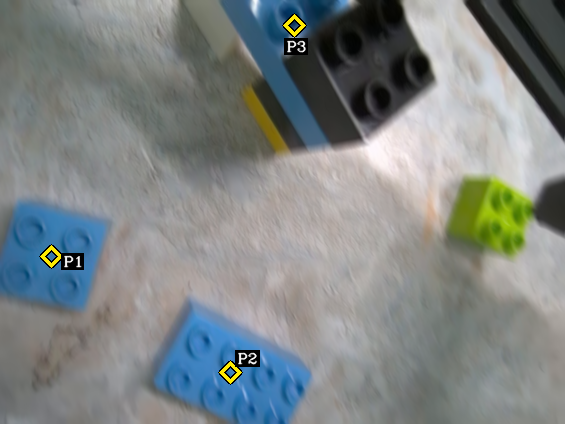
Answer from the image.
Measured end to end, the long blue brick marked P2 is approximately 6 centimeters.
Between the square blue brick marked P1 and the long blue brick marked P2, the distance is 8 centimeters.
